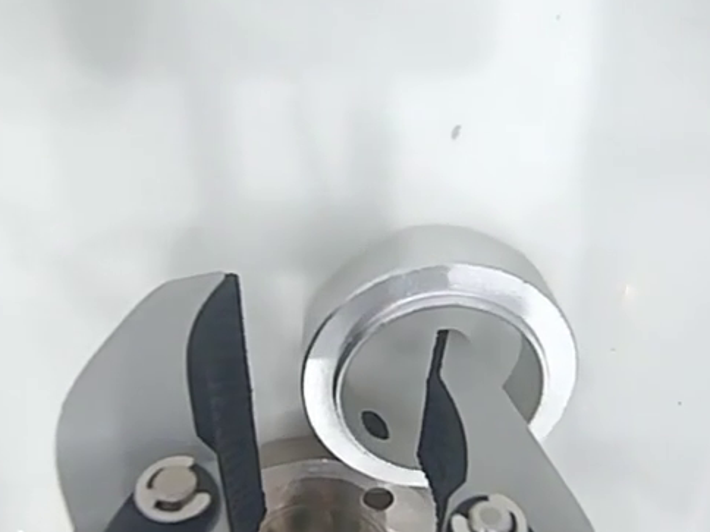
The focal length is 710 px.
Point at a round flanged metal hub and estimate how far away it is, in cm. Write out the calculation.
Position in the image: (430, 280)
Edges: (303, 403), (554, 300)
Size in the image = √((554 - 303)² + (403 - 300)²) = 271 px
Real size ≈ 4.8 cm
Distance from the camera = focal length · real size / size in the image = 710 · 4.8 / 271 = 12.6 cm
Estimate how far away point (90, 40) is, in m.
0.109
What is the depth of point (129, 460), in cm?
9.3
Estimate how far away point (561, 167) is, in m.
0.119
